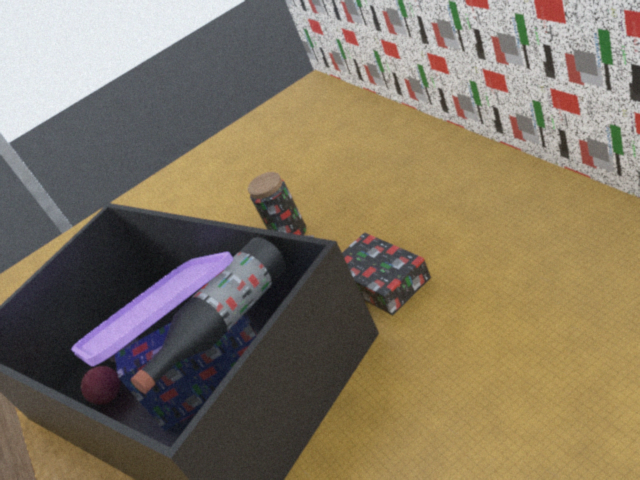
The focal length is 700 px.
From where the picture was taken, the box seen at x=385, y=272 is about 1.2 m away.
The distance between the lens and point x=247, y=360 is 1.0 m.
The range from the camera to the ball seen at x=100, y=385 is 1.3 m.
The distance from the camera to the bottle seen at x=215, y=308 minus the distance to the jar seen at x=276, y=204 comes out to -0.4 m.
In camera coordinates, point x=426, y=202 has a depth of 1.4 m.
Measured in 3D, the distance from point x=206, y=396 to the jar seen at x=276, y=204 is 0.4 m.
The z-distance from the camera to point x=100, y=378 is 1.3 m.
